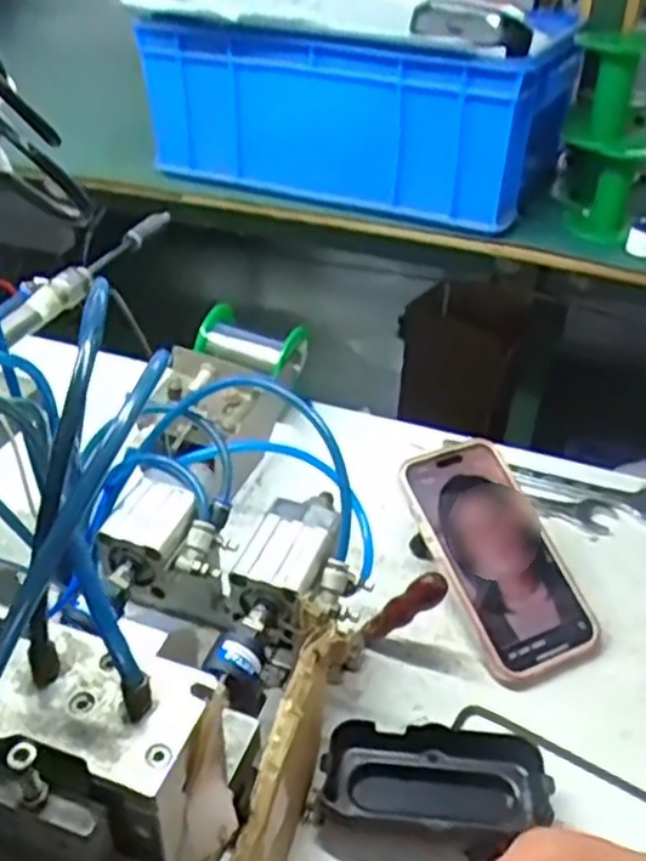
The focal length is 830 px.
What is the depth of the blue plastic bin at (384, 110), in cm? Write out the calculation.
Opposite edges: (148, 112), (568, 107)
True size parallel to the image plane ~ 36.2 cm
Apparent size = sqrt((568 - 148)**2 + (112 - 107)**2) = 420 px
Depth = focal length * true size / apparent size = 830 * 36.2 / 420 = 71.5 cm
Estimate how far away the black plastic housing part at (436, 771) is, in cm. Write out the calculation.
Opposite edges: (321, 769), (551, 784)
True size parallel to the image plane ~ 11.7 cm
Apparent size = sqrt((551 - 321)**2 + (784 - 769)**2) = 230 px
Depth = focal length * true size / apparent size = 830 * 11.7 / 230 = 42.2 cm
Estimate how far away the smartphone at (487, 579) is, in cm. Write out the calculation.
Opposite edges: (441, 448), (554, 669)
True size parallel to the image plane ~ 15.6 cm
Apparent size = sqrt((554 - 441)**2 + (669 - 448)**2) = 248 px
Depth = focal length * true size / apparent size = 830 * 15.6 / 248 = 52.2 cm
